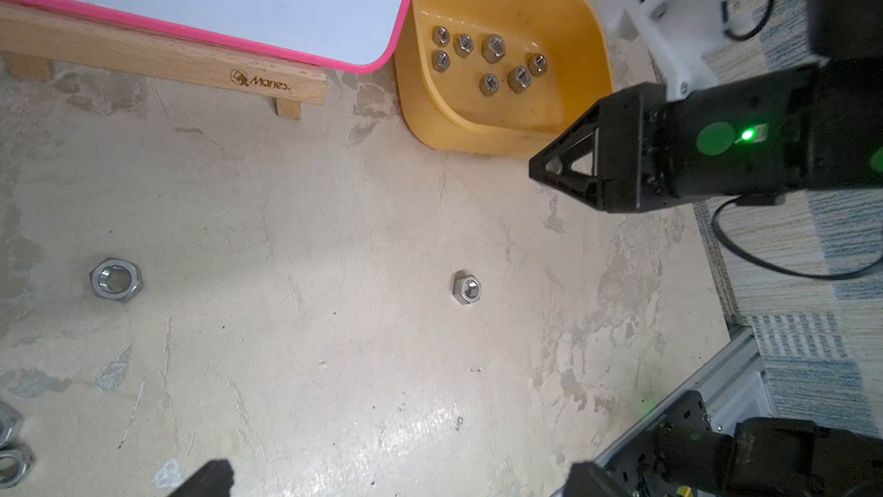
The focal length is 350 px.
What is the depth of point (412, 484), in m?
0.293
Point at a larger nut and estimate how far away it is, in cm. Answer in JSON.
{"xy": [3, 467], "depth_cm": 19.0}
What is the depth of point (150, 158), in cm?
24.0
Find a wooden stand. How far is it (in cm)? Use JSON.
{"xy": [35, 36], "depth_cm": 17.7}
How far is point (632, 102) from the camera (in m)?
0.200
